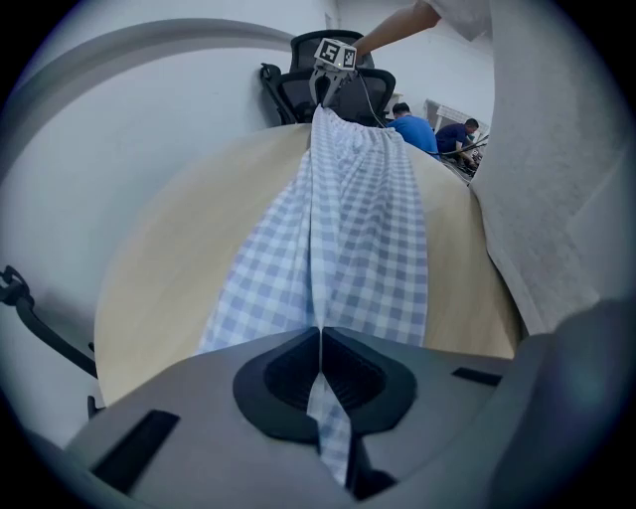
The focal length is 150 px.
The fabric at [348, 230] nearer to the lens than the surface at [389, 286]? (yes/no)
No.

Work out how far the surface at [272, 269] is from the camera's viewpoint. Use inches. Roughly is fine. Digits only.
6

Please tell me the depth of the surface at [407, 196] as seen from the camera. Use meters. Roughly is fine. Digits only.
0.20

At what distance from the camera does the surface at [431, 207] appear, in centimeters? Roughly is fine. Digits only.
19

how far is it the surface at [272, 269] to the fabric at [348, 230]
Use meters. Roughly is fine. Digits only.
0.10

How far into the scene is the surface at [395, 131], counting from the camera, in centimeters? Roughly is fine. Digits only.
34

